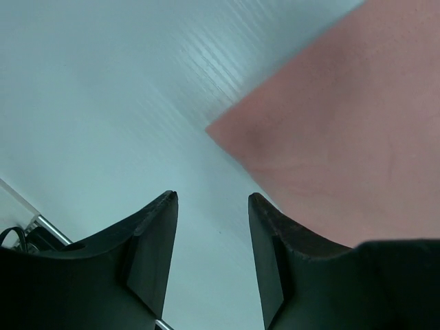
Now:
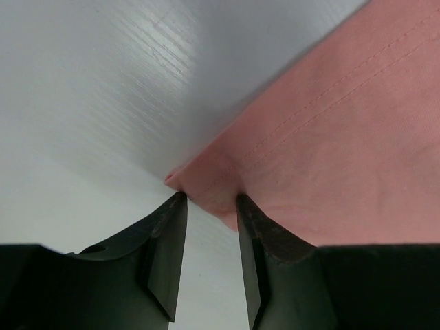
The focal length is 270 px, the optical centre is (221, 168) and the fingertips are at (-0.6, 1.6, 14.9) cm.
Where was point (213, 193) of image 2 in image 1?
[241, 145]
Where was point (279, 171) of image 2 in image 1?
[302, 128]
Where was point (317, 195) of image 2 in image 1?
[332, 156]
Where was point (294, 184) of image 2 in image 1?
[313, 142]
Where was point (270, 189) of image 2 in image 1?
[289, 147]
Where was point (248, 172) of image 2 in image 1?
[271, 130]
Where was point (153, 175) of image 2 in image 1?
[195, 123]
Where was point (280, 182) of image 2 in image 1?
[300, 139]
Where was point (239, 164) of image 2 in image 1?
[263, 123]
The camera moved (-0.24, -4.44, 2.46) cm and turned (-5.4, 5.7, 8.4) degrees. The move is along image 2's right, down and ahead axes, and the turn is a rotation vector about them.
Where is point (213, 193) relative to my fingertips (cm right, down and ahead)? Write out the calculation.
In image 1: (241, 145)
Lens distortion: small
Without the rotation = (241, 145) rotated by (5.4, -5.7, -8.4) degrees = (209, 118)
Shift in y = 118 − 193 = -75 px
Pixels from centre = 118 − 168 = -50 px
Depth = (focal length × move down − pixels from centre × move ahead) / shift = (270 × (-4.44) − (-50) × 2.46) / (-75) = (-1198.8 − (-123)) / (-75) = -1075.8 / (-75) = 14.3 cm
Right of the camera = (x − centre x) × depth / focal length = (213 − 221) × 14.3 / 270 = -0.4 cm
Down from the camera = (y − centre y) × depth / focal length = (193 − 168) × 14.3 / 270 = 1.3 cm
From the fingertips = (right, down, depth) − fingertips = (-0.4, 1.3, 14.3) − (-0.6, 1.6, 14.9) = (0.2, -0.3, -0.6) cm
Would the fingertips close on that exact spot? yes
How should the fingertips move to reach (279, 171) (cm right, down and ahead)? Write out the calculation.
In image 1: (302, 128)
Lens distortion: small
Without the rotation = (302, 128) rotated by (5.4, -5.7, -8.4) degrees = (266, 93)
Shift in y = 93 − 171 = -78 px
Pixels from centre = 93 − 168 = -75 px
Depth = (focal length × move down − pixels from centre × move ahead) / shift = (270 × (-4.44) − (-75) × 2.46) / (-78) = (-1198.8 − (-184.5)) / (-78) = -1014.3 / (-78) = 13.0 cm
Right of the camera = (x − centre x) × depth / focal length = (279 − 221) × 13.0 / 270 = 2.8 cm
Down from the camera = (y − centre y) × depth / focal length = (171 − 168) × 13.0 / 270 = 0.1 cm
From the fingertips = (right, down, depth) − fingertips = (2.8, 0.1, 13.0) − (-0.6, 1.6, 14.9) = (3.4, -1.5, -1.9) cm
Would the fingertips close on that exact spot? no
